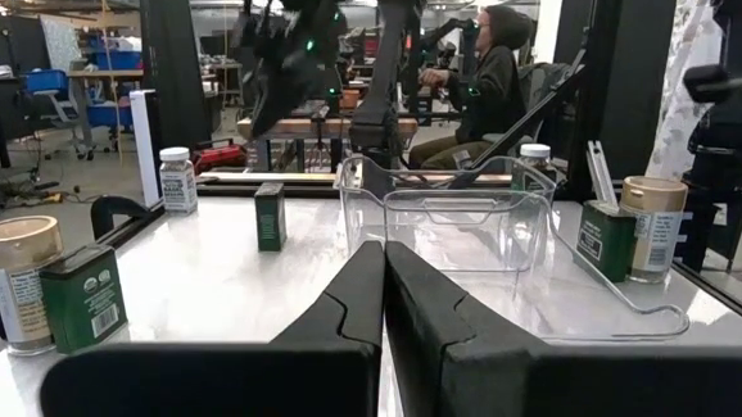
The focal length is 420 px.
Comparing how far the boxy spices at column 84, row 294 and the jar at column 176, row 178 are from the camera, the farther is the jar.
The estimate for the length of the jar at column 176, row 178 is 11 cm.
